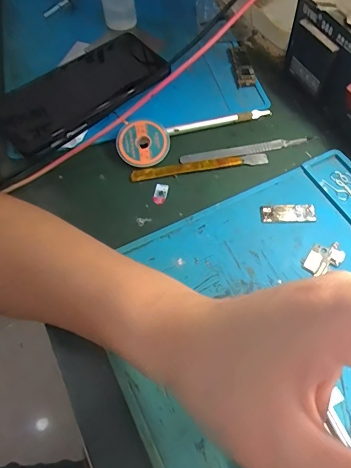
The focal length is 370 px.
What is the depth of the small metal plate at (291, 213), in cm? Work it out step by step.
Edges: (260, 214), (315, 213)
True span parallel to the image plane ≈ 4.4 cm
Apparent span = √((315 - 260)² + (214 - 213)²) = 55 px
Depth = focal length × true span / apparent span = 370 × 4.4 / 55 = 29.6 cm
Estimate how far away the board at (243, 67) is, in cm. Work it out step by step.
Edges: (235, 46), (247, 87)
True span parallel to the image plane ≈ 4.5 cm
Apparent span = √((247 - 235)² + (87 - 46)²) = 43 px
Depth = focal length × true span / apparent span = 370 × 4.5 / 43 = 38.7 cm
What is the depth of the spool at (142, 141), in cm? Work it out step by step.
Edges: (115, 143), (170, 143)
True span parallel to the image plane ≈ 4.7 cm
Apparent span = 170 - 115 = 55 px
Depth = focal length × true span / apparent span = 370 × 4.7 / 55 = 31.6 cm
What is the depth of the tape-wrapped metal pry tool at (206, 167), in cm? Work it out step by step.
Edges: (130, 177), (267, 157)
True span parallel to the image plane ≈ 12.0 cm
Apparent span = √((267 - 130)² + (177 - 157)²) = 138 px
Depth = focal length × true span / apparent span = 370 × 12.0 / 138 = 32.2 cm
